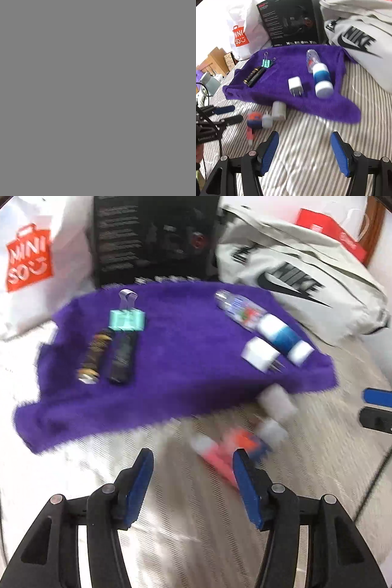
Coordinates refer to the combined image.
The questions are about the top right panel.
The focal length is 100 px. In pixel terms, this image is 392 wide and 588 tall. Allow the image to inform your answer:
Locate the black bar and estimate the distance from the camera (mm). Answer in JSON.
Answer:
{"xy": [256, 77], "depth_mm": 309}

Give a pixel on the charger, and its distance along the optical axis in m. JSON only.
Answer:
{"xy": [295, 85], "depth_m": 0.214}

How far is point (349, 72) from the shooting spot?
23.4cm

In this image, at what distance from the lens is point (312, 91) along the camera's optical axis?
22.6 centimetres

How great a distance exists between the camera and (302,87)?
0.239 meters

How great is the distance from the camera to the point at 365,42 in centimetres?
16.2

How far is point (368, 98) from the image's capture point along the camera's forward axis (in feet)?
0.588

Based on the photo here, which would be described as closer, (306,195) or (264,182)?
(306,195)

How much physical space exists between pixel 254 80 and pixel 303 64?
158 mm

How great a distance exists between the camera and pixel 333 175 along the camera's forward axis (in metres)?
0.120

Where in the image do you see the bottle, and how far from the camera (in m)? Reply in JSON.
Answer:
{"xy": [320, 76], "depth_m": 0.198}

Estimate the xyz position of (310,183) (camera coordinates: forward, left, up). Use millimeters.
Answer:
(123, -24, -138)

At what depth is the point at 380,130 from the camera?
0.134 meters

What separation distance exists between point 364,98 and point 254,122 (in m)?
0.240

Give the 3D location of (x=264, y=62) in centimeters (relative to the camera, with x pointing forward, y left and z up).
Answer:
(33.8, 10.5, 12.6)

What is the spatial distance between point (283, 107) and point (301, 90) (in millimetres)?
53

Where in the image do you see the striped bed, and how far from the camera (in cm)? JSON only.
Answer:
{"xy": [378, 135], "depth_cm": 13.0}

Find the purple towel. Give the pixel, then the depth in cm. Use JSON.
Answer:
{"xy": [286, 71], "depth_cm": 29.2}

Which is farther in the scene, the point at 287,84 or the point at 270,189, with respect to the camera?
the point at 287,84

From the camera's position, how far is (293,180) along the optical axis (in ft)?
0.435

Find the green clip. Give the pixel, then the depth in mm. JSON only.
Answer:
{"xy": [267, 63], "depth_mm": 332}

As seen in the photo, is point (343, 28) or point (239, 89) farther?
point (239, 89)

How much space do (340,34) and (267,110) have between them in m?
0.279
